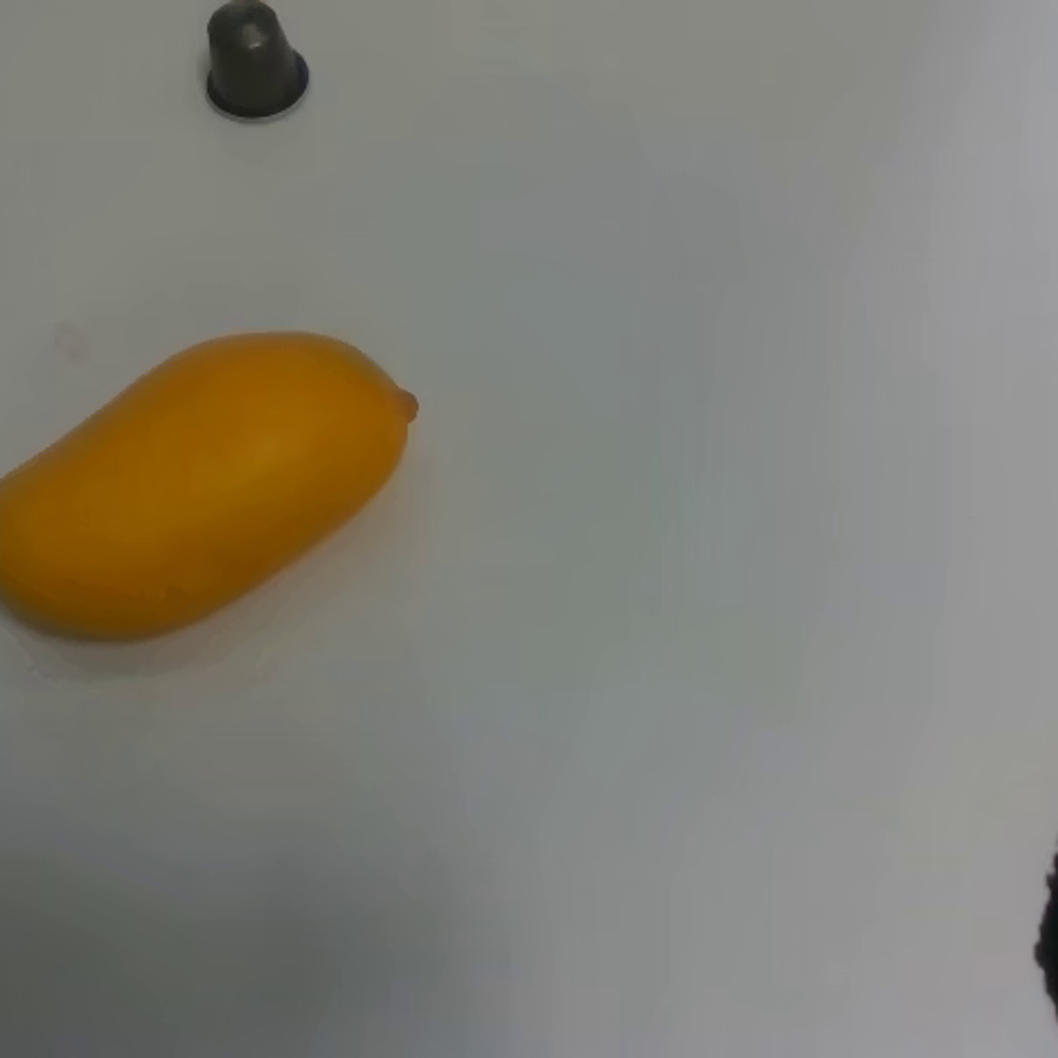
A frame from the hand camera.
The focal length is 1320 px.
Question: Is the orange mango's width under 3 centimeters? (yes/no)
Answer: No

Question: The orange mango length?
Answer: Roughly 11.7 centimeters at its longest.

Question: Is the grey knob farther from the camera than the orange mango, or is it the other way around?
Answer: I think the grey knob.

